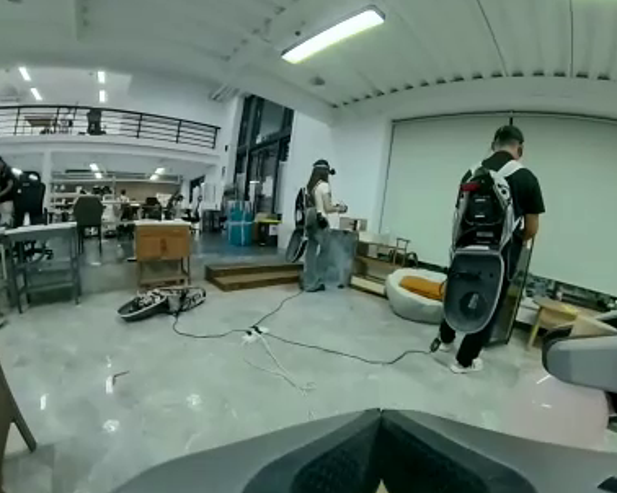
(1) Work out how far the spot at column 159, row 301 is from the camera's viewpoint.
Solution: approximately 215.1 centimeters
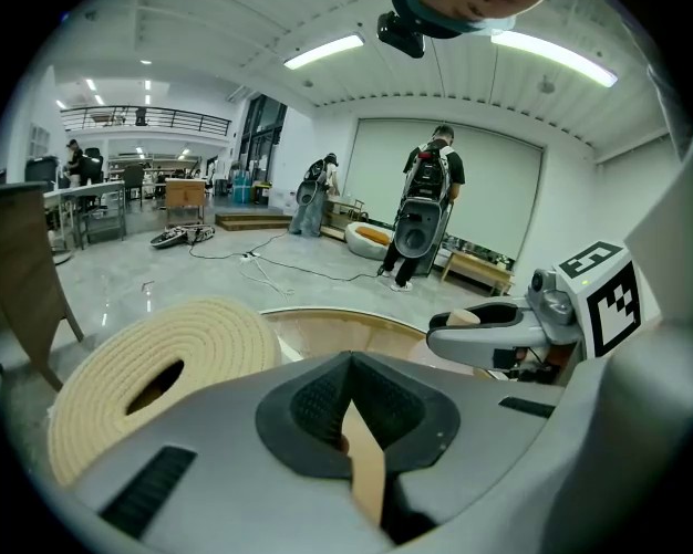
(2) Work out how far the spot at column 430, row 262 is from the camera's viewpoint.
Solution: approximately 217.7 centimeters
